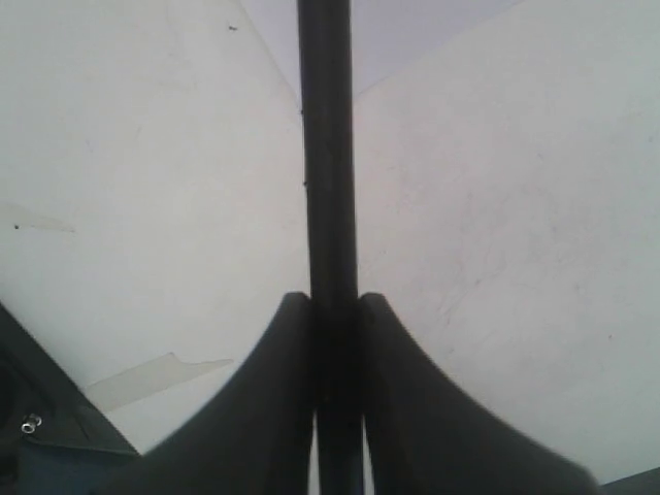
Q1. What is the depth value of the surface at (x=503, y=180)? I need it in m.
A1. Roughly 0.233 meters.

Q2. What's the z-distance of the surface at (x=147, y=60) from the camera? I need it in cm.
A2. About 20.3 centimeters.

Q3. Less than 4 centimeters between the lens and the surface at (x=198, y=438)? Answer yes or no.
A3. no

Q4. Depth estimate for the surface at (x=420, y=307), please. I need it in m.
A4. Depth: 0.260 meters.

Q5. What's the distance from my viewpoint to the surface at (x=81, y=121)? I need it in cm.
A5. The depth is 21.1 centimeters.

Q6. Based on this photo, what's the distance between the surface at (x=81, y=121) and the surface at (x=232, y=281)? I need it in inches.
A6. Around 3.8 inches.

